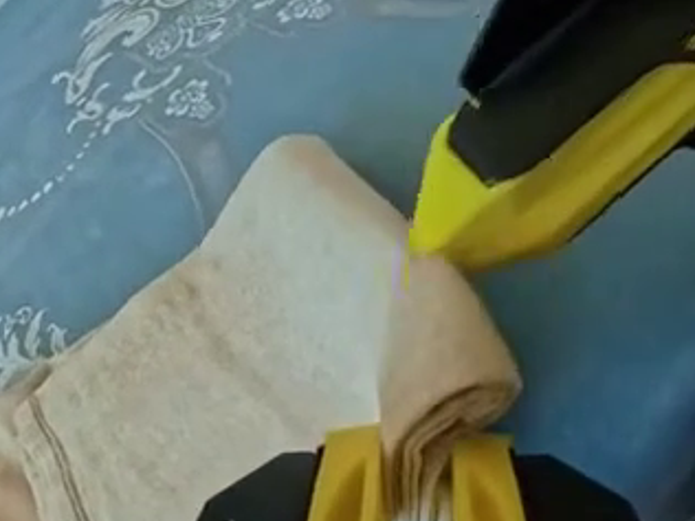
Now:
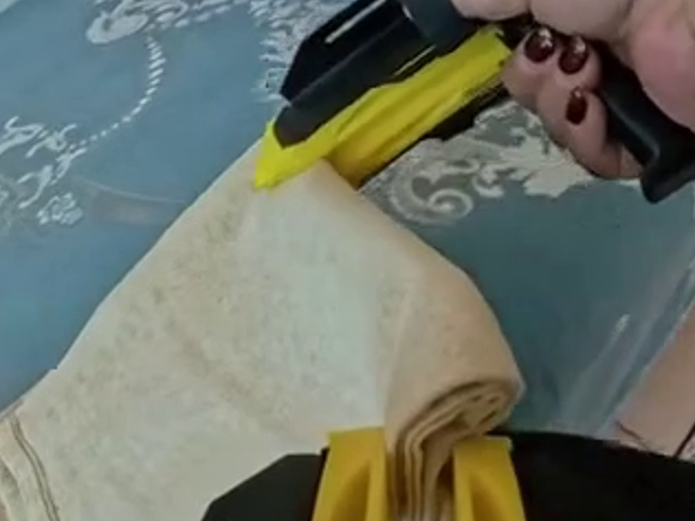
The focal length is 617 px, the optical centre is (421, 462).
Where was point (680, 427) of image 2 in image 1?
out of view
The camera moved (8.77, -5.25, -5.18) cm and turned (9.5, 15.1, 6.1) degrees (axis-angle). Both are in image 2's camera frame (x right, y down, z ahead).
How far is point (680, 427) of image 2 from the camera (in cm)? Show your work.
Match in image 1: out of view, so can't triangulate
Depth by eye ≈ 99.4 cm
